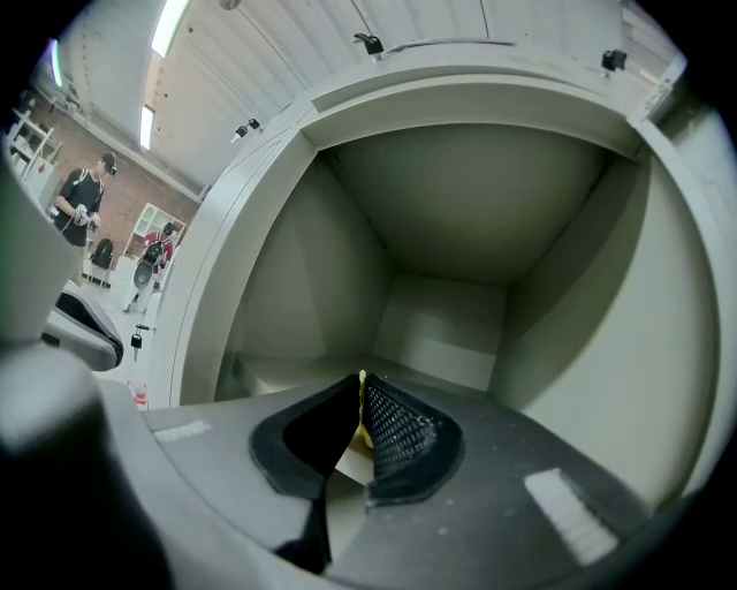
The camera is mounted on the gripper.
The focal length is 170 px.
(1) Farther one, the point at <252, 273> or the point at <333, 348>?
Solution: The point at <333, 348> is deeper.
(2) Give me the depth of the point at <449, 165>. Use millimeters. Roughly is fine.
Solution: Close to 131 millimeters.
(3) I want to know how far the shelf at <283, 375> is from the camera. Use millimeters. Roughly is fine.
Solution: Estimated at 143 millimeters.
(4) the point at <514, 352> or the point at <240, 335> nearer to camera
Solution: That would be the point at <240, 335>.
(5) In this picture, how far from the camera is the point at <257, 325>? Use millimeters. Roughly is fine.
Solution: 151 millimeters from the camera.
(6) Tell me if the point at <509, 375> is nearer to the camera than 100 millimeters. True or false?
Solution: false
